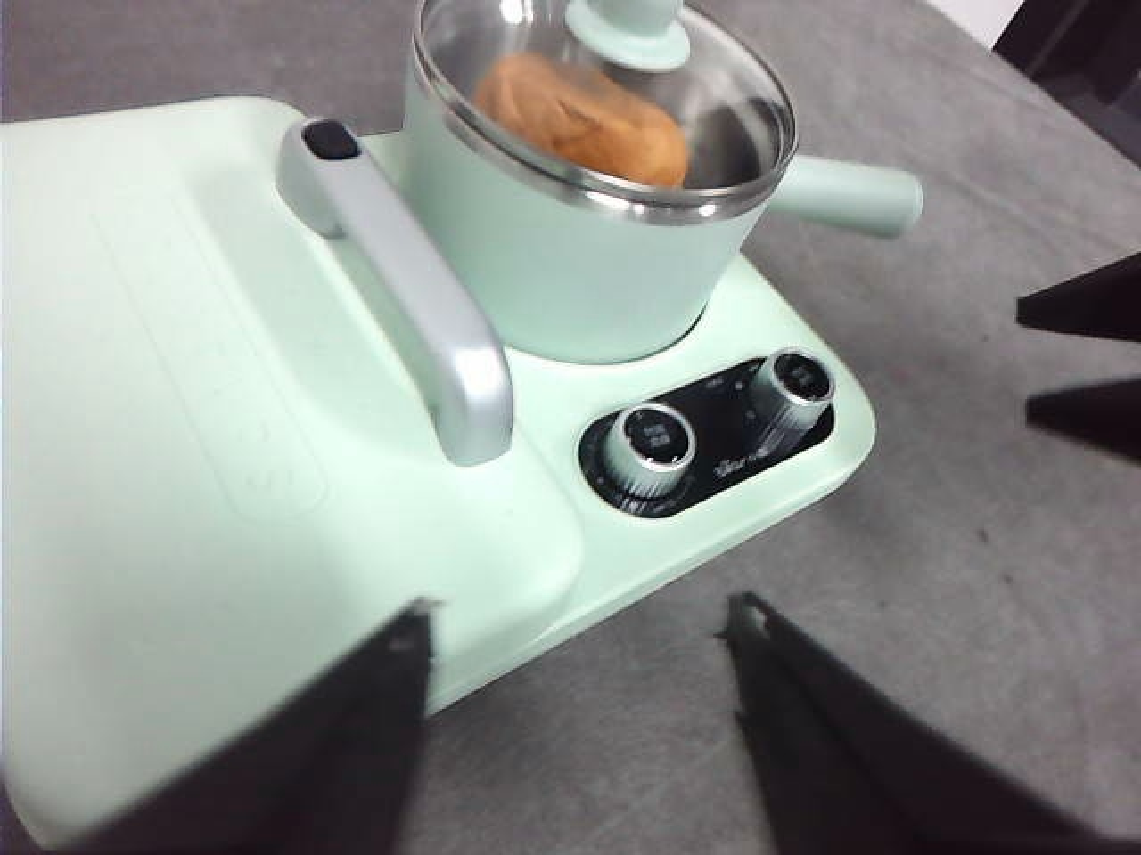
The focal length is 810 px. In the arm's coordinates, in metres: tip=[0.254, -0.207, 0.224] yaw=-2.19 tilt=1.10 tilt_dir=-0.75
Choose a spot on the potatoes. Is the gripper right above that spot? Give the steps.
Potatoes: at (585, 118)
Where the gripper would land: below the picture
Gap right in the picture ≈ 0.010 m
Gap up in the picture ≈ 0.239 m
Picture right, in the arm's axes = (cos(yaw), sin(yaw)) = (cos(-2.19), sin(-2.19)) = (-0.580, -0.814)
Picture up, in the arm's axes = (-sin(yaw), cos(yaw)) = (0.814, -0.580)
Move = gap right · picture right + gap up · picture up = 0.010 · (-0.580, -0.814) + 0.239 · (0.814, -0.580) = (0.189, -0.147) m
New position = tip + move = (0.254, -0.207) + (0.189, -0.147) = (0.443, -0.354) m
Distance to move = √(0.189² + (-0.147)²) = 0.239 m
Lined up (within 0.02 m)? 0.239 ≥ 0.02, so no
